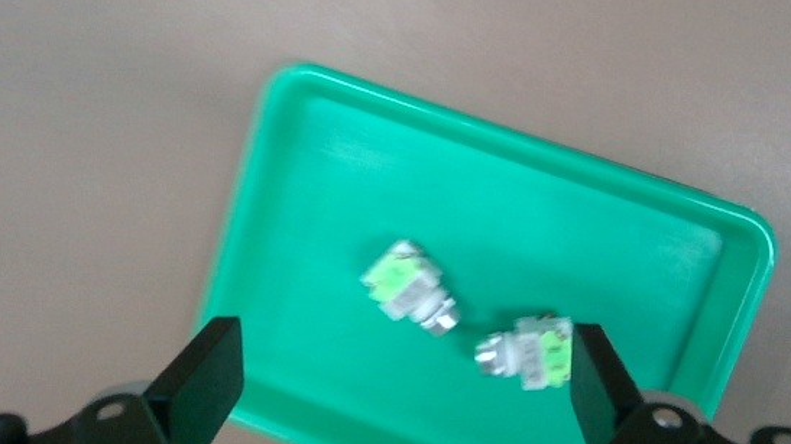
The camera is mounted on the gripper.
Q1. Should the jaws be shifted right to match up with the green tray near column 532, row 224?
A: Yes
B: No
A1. A

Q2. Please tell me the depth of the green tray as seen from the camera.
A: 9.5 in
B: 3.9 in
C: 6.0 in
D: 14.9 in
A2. D

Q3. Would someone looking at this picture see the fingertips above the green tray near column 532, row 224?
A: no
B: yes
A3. A

